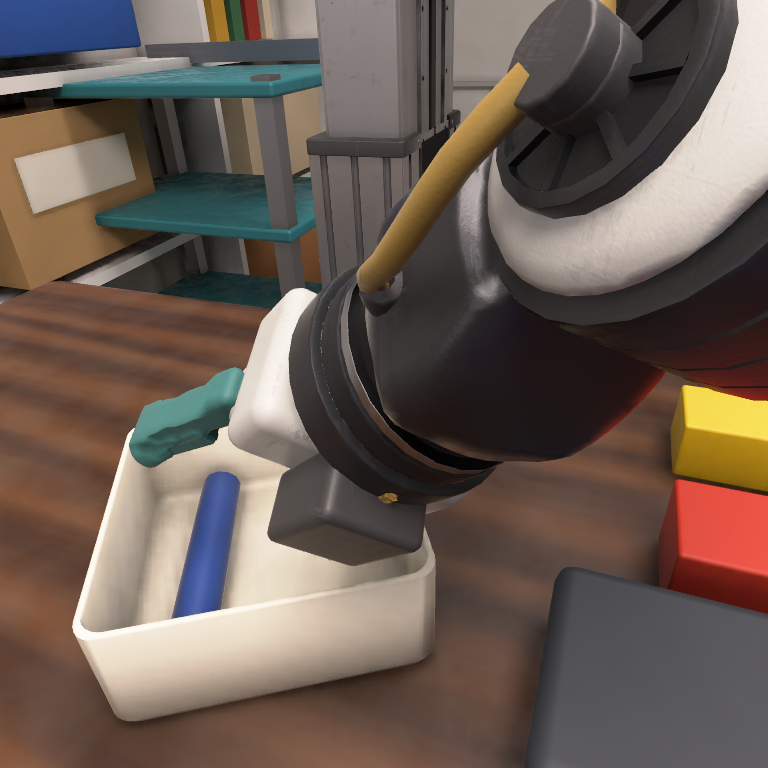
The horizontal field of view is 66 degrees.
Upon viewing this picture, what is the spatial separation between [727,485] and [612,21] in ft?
1.044

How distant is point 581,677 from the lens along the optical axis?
0.200 m

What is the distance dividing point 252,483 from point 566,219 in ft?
0.927

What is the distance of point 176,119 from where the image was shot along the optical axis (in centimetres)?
183.8

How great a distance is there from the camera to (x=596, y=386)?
12.5cm

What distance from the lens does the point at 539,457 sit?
143mm

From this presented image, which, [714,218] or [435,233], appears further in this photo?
[435,233]

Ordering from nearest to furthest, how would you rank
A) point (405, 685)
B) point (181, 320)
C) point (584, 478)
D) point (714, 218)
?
point (714, 218)
point (405, 685)
point (584, 478)
point (181, 320)

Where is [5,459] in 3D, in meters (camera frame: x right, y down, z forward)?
(-0.240, 0.048, 0.374)

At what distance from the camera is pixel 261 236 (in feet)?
4.463

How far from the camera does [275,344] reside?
0.538ft

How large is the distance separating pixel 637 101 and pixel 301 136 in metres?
2.475

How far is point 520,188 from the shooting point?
0.088 meters

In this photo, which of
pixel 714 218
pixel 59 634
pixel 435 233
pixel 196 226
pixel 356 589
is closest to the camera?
pixel 714 218

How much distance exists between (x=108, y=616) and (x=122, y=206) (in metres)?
1.570

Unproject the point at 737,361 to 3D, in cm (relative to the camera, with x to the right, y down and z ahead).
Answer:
(5.4, -0.3, 9.0)

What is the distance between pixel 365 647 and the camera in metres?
0.229

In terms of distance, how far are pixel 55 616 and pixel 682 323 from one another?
11.61 inches

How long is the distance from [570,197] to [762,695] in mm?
197

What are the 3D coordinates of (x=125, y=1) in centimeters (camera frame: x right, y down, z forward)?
(-64.0, -94.8, 146.2)

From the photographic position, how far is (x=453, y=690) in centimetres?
23.4

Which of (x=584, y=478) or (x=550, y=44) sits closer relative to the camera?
(x=550, y=44)
